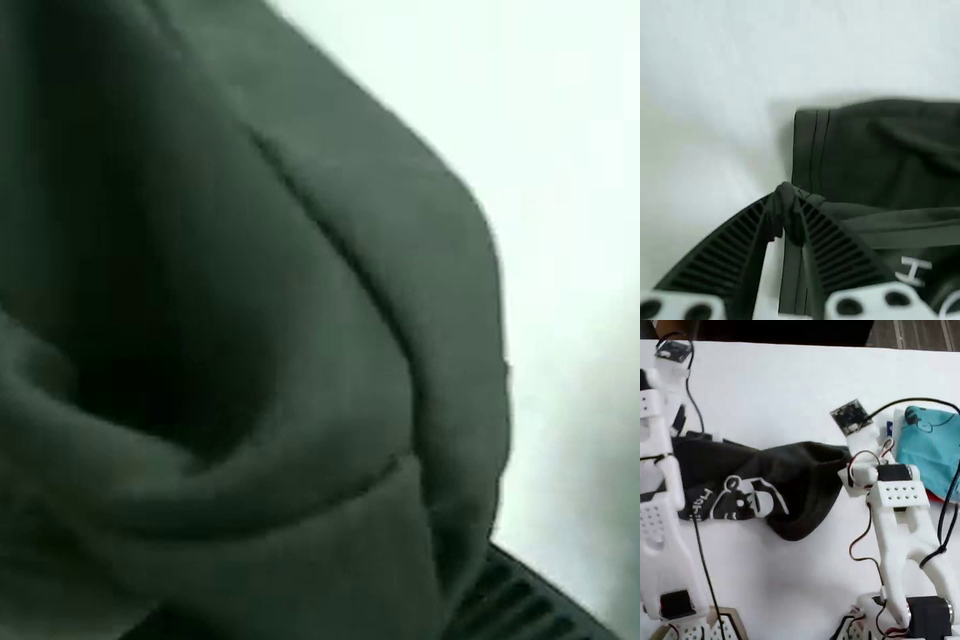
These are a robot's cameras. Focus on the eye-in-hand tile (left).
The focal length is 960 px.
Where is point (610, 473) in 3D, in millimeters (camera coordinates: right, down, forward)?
(58, 30, 185)

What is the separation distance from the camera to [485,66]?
0.188 meters

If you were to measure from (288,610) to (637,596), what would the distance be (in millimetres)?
106

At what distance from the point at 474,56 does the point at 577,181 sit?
0.103 ft

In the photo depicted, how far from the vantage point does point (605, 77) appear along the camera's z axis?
0.621 ft

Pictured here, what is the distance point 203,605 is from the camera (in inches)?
4.16

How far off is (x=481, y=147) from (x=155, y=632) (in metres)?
0.118

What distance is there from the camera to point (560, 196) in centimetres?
18.8

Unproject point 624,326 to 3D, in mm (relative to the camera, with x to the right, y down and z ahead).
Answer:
(61, 1, 187)

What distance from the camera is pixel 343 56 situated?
0.187 metres

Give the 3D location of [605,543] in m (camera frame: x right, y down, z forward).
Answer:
(0.057, 0.044, 0.184)

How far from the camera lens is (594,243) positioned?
0.615ft

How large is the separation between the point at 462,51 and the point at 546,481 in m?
0.085

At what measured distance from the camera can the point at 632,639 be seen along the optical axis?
183 millimetres

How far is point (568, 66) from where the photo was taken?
18.9cm

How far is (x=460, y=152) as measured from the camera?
0.187 meters
